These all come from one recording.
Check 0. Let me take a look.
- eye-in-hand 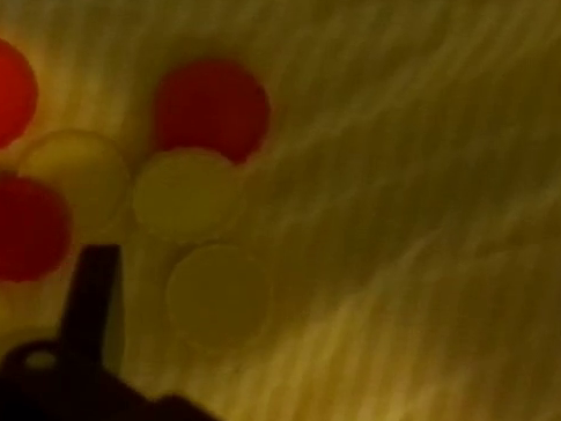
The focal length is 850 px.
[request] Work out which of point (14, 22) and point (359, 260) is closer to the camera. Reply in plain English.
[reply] That's point (14, 22).
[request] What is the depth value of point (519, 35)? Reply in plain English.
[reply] 0.234 m, roughly.
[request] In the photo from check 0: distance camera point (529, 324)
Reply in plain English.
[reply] I'd say 0.258 m.
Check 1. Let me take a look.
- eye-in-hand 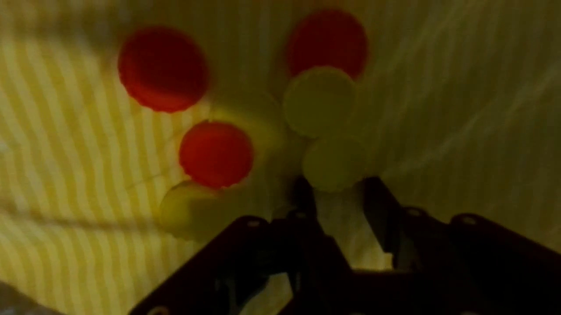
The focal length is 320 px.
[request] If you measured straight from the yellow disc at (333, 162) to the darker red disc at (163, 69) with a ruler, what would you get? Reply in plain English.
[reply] They're about 0.079 m apart.
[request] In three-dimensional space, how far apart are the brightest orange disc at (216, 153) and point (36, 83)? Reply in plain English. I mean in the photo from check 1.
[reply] Close to 0.068 m.
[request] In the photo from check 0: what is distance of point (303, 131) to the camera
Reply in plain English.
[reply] About 0.234 m from the camera.
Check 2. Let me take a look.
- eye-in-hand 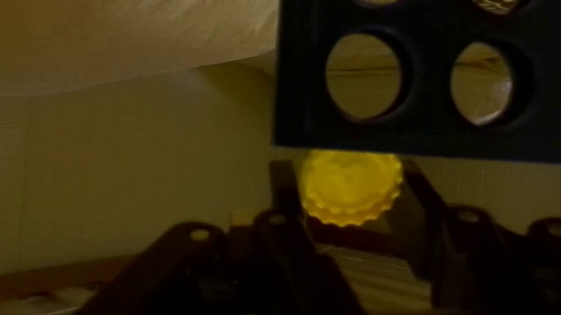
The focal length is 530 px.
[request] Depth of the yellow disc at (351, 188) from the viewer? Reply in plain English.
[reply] I'd estimate 0.155 m.
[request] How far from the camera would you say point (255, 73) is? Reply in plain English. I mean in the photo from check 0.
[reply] It's roughly 0.224 m from the lens.
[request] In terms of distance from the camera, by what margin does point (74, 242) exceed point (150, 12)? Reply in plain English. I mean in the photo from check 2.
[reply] By about 0.909 m.
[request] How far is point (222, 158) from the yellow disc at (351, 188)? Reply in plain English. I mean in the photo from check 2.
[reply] It comes to 1.584 m.
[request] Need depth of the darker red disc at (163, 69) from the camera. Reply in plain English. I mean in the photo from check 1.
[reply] Maybe 0.117 m.
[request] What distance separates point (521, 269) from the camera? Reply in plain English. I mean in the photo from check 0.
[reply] Approximately 0.255 m.
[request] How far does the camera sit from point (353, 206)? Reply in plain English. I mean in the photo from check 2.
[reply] Looks like 0.155 m.
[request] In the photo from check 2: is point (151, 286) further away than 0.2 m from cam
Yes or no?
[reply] No.
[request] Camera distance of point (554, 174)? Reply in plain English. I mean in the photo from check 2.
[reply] Its depth is about 1.719 m.
